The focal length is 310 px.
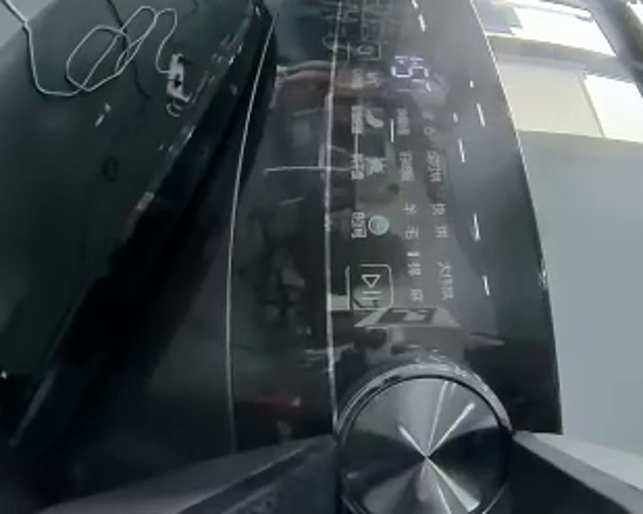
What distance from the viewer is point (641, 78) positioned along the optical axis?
1181 mm

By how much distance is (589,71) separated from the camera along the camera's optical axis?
54.36 inches

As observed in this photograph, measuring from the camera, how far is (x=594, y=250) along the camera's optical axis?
0.753 m

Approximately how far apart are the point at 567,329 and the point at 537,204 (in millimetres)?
419

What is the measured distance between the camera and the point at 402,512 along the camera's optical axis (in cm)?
6.4

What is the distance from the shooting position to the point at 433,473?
0.065 meters

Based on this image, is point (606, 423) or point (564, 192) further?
point (564, 192)

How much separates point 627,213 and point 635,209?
0.172ft

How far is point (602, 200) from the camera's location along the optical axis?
795 millimetres

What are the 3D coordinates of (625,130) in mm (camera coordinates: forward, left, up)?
(1195, -1665, 811)

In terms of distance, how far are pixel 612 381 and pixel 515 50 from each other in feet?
6.086

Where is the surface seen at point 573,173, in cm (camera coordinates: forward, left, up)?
(84.9, -85.3, 32.2)

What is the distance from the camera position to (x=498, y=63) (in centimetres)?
146.1

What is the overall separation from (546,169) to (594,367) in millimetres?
689

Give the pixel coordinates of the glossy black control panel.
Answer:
[379, 163]

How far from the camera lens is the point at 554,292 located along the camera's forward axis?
74.8cm
